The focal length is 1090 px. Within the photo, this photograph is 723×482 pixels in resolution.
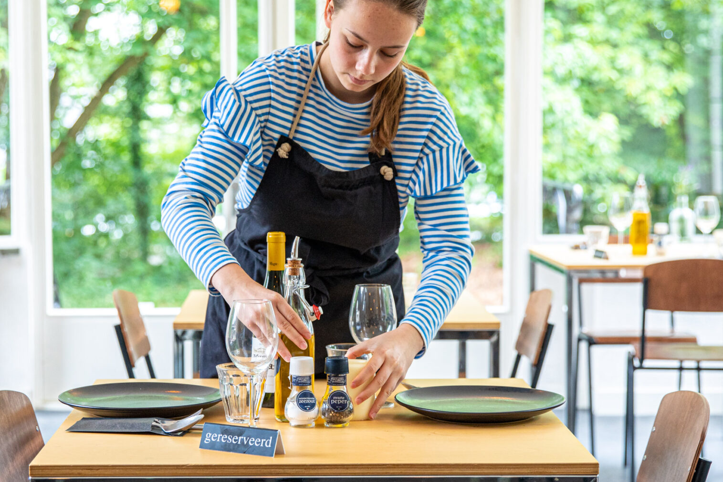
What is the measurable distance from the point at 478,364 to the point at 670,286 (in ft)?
4.71

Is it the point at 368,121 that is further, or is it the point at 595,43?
the point at 595,43

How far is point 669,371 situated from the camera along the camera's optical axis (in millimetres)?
4799

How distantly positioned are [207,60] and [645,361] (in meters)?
2.36

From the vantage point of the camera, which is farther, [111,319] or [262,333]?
[111,319]

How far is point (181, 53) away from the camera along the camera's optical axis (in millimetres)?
5019

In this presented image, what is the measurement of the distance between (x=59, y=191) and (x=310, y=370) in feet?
12.1

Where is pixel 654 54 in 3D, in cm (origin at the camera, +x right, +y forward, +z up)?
(134, 508, 85)

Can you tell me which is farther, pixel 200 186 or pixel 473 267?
pixel 473 267

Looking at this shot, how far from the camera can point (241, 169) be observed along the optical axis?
1.93m

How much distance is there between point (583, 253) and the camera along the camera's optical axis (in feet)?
14.3

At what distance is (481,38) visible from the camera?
5089 mm

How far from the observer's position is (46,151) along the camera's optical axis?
5012 mm

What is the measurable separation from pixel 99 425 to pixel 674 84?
408cm

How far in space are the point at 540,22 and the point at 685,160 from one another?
931 millimetres

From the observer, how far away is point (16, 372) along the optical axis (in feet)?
16.2

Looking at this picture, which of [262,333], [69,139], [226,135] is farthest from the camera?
[69,139]

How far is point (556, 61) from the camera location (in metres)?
5.08

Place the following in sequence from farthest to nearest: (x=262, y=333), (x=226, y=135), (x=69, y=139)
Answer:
(x=69, y=139), (x=226, y=135), (x=262, y=333)

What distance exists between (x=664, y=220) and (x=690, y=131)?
43cm

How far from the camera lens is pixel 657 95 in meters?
5.10

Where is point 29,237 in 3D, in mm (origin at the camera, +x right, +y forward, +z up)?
(-1528, 4975, 17)

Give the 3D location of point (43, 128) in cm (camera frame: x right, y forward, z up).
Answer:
(-147, 500, 52)
